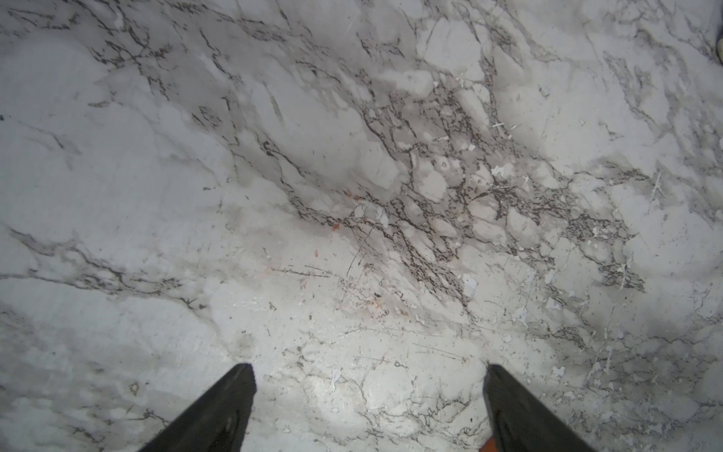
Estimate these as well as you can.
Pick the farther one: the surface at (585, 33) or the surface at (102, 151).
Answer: the surface at (585, 33)
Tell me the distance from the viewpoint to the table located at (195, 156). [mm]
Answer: 156 millimeters
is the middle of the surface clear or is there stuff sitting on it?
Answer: the middle of the surface is clear, with just some marks and scratches on it.
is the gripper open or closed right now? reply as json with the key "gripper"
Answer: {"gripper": "open"}
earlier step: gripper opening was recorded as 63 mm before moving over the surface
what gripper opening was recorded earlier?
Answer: 63 mm
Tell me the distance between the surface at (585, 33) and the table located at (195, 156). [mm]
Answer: 329 millimeters
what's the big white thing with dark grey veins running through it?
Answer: a marble-patterned surface
